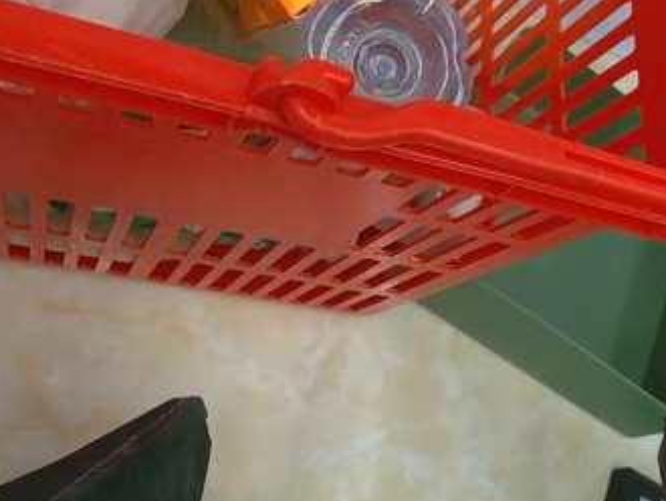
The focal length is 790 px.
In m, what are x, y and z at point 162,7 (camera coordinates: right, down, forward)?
(-0.059, -0.084, 0.292)

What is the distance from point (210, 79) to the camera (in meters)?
0.19

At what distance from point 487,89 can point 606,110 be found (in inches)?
3.74

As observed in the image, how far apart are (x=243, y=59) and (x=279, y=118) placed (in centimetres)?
16.4

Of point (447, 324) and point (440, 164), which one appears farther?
point (447, 324)

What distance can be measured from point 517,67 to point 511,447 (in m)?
0.22

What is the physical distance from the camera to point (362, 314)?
434mm

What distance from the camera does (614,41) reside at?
0.30 meters

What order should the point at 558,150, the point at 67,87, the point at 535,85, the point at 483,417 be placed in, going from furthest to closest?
1. the point at 483,417
2. the point at 535,85
3. the point at 558,150
4. the point at 67,87

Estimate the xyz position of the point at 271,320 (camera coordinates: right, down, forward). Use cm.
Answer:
(-3.2, 3.8, 42.8)

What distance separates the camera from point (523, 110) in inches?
14.03

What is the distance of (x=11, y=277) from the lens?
0.39 metres

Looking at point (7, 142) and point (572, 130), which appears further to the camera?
point (572, 130)

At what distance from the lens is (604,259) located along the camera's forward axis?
20.58 inches

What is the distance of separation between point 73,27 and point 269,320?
0.26 meters

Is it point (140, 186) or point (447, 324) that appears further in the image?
point (447, 324)

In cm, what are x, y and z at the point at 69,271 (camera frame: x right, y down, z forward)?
(-12.7, 1.1, 40.1)

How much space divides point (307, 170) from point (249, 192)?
1.21 inches

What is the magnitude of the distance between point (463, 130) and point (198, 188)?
10.7 centimetres

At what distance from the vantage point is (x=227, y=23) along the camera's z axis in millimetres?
352

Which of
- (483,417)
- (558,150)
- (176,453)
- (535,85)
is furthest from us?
(483,417)

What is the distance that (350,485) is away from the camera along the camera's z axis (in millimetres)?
409

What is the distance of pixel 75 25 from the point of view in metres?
0.19
